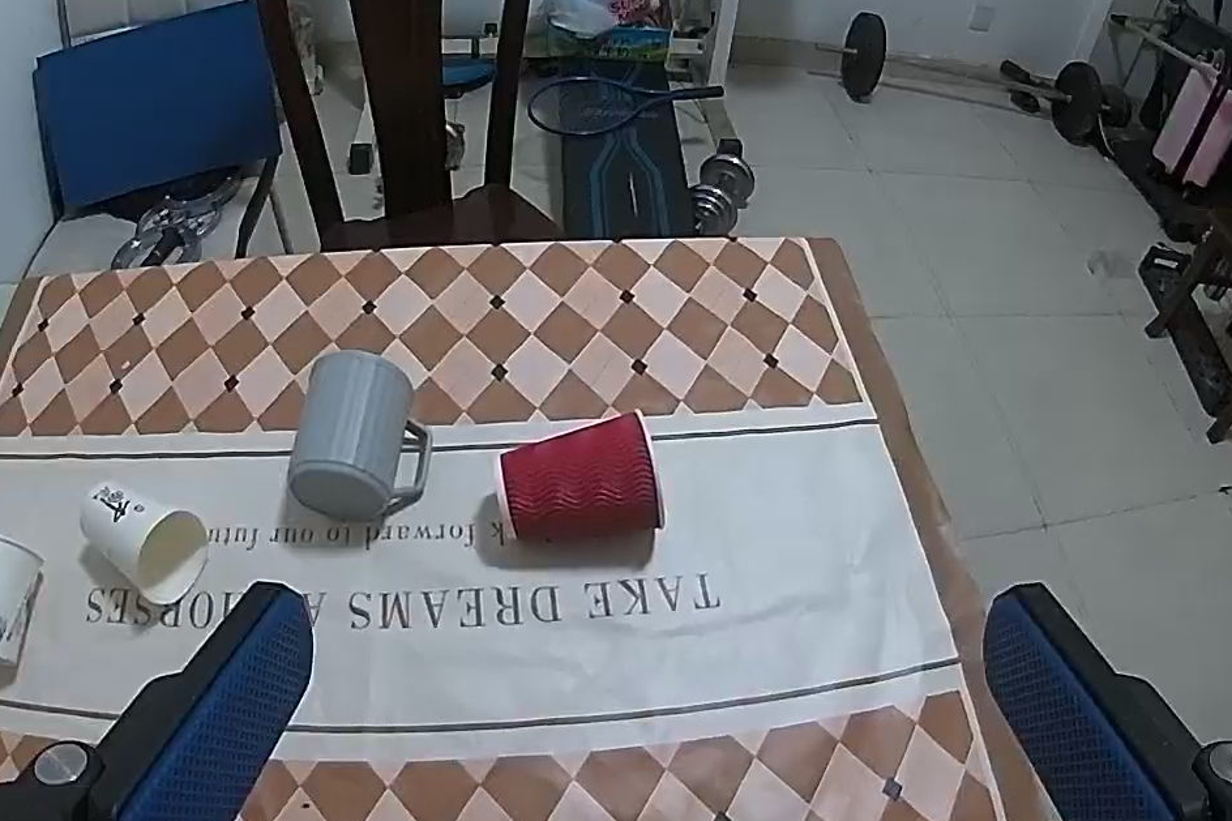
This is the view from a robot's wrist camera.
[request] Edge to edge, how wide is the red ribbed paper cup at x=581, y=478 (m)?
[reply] 0.104 meters, roughly.
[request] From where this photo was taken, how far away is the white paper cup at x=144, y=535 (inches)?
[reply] The camera is 18.0 inches from the white paper cup at x=144, y=535.
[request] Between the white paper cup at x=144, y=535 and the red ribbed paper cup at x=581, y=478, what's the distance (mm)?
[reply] Somewhere around 307 millimeters.
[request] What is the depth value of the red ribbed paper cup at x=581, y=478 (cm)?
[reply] Approximately 53.4 centimeters.
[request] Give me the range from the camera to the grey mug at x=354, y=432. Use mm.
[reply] Roughly 532 millimeters.
